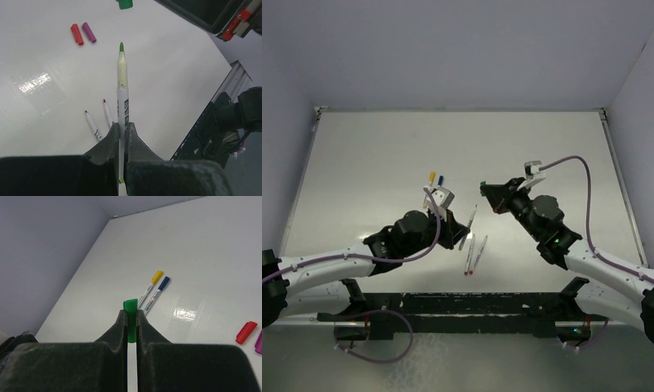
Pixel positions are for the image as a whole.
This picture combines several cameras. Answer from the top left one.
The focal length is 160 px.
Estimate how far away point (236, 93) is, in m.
0.52
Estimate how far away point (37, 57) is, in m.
0.26
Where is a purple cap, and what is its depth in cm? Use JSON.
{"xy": [89, 32], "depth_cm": 31.4}
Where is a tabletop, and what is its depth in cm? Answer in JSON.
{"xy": [172, 81], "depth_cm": 39.5}
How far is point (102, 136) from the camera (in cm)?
27.2
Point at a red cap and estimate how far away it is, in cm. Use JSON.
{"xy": [77, 35], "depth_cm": 30.0}
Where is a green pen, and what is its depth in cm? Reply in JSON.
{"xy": [122, 77], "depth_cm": 12.6}
